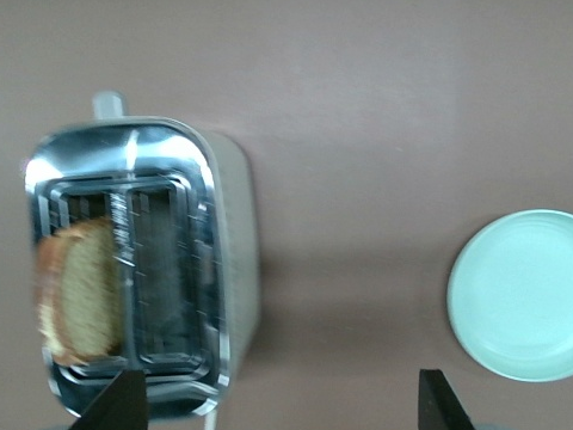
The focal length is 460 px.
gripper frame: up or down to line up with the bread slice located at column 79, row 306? The gripper should go down.
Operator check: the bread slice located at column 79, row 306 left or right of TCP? My answer: left.
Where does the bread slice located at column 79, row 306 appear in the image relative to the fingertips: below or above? The bread slice located at column 79, row 306 appears above the fingertips in the image.
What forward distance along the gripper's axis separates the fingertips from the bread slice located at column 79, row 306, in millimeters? That'd be 177 millimeters.
